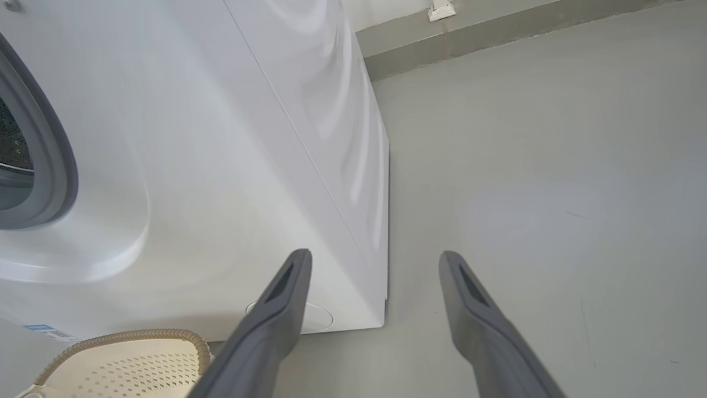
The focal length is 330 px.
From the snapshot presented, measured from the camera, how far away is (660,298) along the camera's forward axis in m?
0.326

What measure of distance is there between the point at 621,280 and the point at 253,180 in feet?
1.360

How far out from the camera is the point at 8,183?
0.950ft

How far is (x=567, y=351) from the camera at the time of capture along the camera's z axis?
32.8 cm

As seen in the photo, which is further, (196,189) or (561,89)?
(561,89)

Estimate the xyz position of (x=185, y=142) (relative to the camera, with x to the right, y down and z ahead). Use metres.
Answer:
(-0.105, -0.035, 0.205)

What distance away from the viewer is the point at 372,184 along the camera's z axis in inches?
18.57

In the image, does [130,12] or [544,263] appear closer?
[130,12]

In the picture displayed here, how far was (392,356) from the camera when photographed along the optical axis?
39.4 cm

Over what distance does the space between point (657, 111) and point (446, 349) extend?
51.8 cm

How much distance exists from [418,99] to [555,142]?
33.5cm

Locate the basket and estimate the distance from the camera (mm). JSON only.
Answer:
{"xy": [135, 385], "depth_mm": 465}

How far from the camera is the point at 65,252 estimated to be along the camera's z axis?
350mm

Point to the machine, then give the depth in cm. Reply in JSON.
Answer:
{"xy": [260, 135], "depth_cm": 21.0}

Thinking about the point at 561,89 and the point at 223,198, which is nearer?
the point at 223,198

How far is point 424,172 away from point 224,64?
0.458m

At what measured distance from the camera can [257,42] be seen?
8.86 inches

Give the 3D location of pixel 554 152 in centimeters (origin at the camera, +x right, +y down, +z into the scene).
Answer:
(33.3, -7.7, 51.7)

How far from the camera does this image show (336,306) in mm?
361
